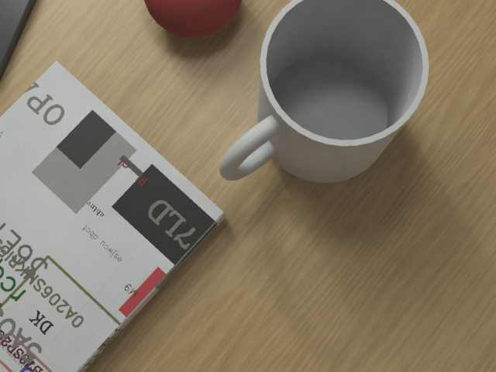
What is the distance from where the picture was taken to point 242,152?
41.4 cm

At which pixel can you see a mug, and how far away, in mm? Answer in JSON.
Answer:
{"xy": [332, 89], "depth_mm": 507}

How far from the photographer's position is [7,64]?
1.679 feet

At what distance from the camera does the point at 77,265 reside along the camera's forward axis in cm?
47.4

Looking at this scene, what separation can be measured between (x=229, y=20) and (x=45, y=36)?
0.399 ft

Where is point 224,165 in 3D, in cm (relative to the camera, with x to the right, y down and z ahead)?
(-1.2, -1.1, 42.7)

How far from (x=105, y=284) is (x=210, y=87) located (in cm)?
13.9

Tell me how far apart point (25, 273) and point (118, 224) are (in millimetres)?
61

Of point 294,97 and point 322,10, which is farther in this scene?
point 294,97

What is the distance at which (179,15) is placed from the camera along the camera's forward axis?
1.548ft

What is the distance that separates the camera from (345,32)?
0.468 m

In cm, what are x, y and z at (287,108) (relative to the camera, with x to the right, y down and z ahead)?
(2.4, -4.9, 50.5)

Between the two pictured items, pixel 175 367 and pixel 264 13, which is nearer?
pixel 175 367

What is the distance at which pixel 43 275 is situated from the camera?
47.3cm

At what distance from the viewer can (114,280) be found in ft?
1.549

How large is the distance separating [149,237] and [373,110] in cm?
15.9

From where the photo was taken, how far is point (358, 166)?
463 millimetres

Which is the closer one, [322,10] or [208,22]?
[322,10]
